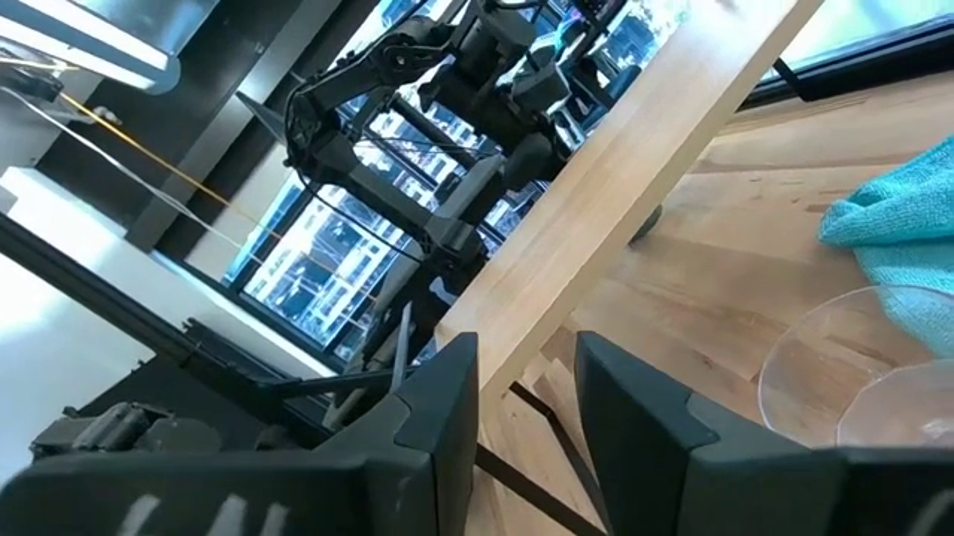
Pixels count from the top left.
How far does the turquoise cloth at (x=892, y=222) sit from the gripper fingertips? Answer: 271 mm
